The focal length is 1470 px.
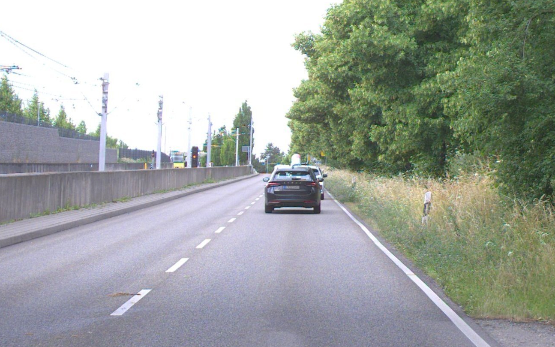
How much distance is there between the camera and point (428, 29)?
40.1 metres

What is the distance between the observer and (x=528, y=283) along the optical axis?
17362 mm

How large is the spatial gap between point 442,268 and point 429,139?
765 inches

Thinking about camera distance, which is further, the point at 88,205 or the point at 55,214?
the point at 88,205

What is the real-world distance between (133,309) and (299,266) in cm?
685

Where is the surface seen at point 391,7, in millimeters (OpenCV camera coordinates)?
(3124, -4521, 40107)

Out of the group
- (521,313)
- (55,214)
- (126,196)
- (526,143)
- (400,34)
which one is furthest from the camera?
(126,196)

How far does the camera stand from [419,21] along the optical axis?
3991 cm

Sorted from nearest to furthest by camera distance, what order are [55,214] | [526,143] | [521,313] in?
[521,313] → [526,143] → [55,214]

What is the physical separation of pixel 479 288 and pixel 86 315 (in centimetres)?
562

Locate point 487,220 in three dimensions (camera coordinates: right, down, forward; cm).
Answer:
(334, 75, 2328)

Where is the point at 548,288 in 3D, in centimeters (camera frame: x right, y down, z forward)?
(307, 130, 1658)

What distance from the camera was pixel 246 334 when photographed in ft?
43.7

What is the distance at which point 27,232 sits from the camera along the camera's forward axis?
28493mm

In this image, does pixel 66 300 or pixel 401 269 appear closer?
pixel 66 300

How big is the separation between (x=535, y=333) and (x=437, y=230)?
10.9 metres

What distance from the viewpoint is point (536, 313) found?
1506 cm

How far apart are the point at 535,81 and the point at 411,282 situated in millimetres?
3366

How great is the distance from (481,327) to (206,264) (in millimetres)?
8769

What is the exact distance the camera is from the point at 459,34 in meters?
40.1

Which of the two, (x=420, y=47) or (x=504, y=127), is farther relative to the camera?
(x=420, y=47)

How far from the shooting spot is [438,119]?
1535 inches

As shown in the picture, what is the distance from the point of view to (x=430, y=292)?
17949 mm
